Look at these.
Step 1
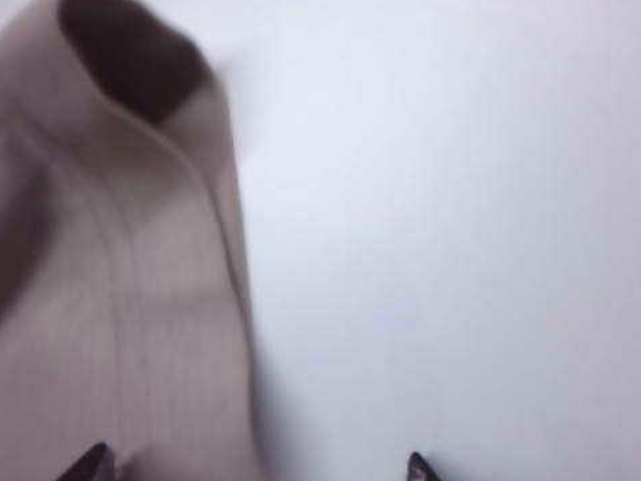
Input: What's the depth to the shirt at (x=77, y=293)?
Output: Approximately 125 mm
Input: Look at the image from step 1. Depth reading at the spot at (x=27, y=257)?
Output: Approximately 128 mm
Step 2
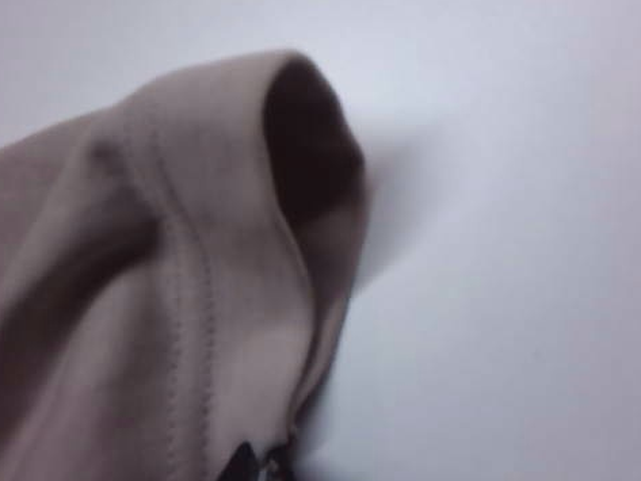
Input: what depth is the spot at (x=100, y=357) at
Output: Approximately 115 mm
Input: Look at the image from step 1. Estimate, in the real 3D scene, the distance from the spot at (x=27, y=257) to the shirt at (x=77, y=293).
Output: Approximately 14 mm
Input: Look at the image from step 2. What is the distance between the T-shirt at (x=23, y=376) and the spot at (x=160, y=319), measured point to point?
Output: Approximately 33 mm
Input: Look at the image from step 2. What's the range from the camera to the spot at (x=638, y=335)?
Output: Approximately 99 mm
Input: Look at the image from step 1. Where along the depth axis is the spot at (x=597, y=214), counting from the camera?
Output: Approximately 103 mm
